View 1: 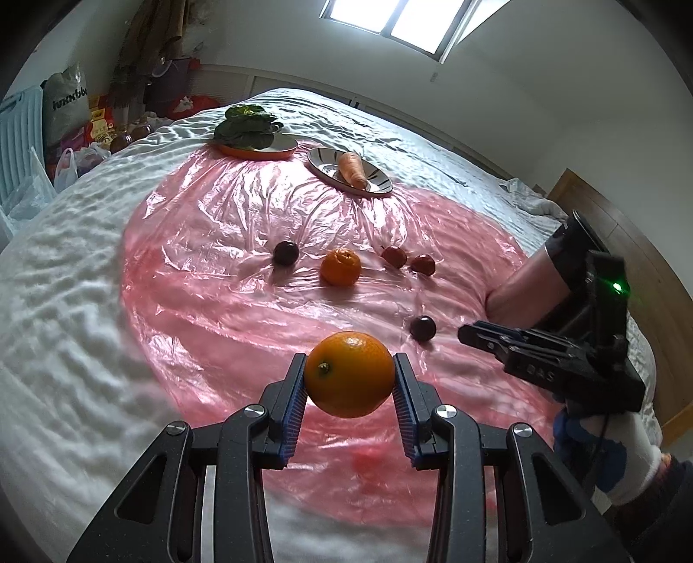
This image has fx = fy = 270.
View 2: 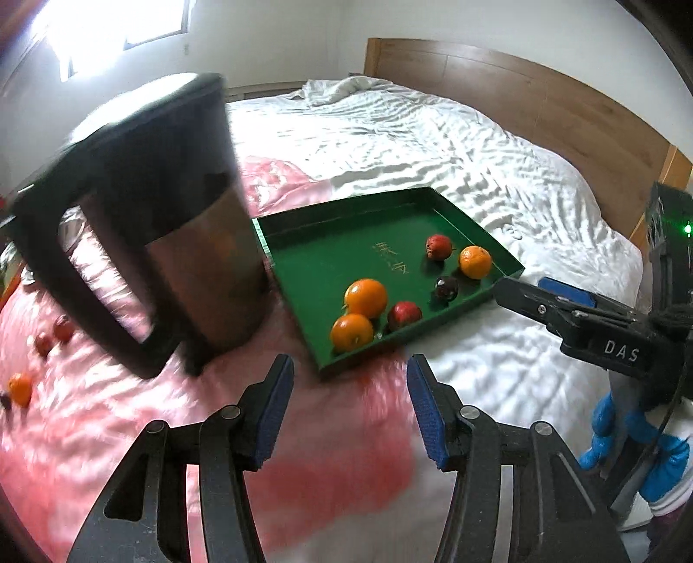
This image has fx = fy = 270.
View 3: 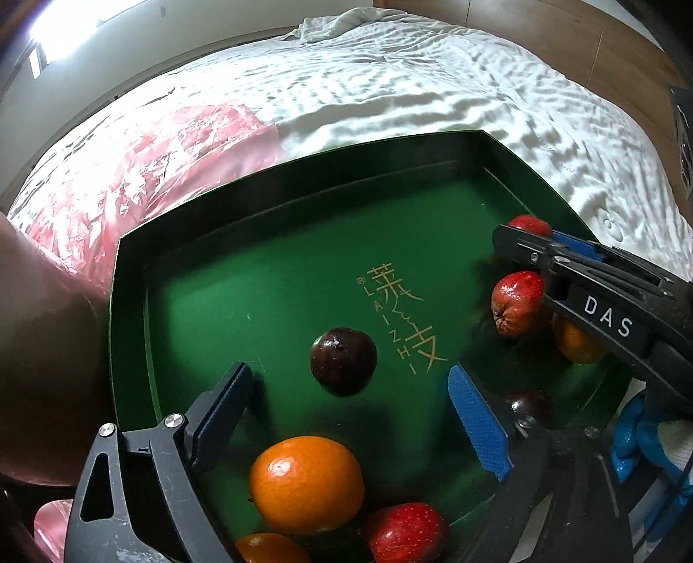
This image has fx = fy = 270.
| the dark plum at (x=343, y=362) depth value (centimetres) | 10 |
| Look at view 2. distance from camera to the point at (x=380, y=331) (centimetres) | 26 |
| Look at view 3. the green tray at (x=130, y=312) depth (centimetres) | 12 |
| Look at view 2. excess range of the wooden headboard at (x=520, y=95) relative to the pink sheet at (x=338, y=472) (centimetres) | 54 |
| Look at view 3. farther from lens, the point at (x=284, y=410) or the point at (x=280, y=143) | point at (x=280, y=143) |
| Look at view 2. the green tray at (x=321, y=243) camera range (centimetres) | 34 |
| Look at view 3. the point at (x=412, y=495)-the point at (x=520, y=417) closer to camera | point at (x=520, y=417) |
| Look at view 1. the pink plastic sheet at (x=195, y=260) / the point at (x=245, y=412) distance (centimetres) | 21 |
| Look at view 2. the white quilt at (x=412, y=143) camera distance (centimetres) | 68 |
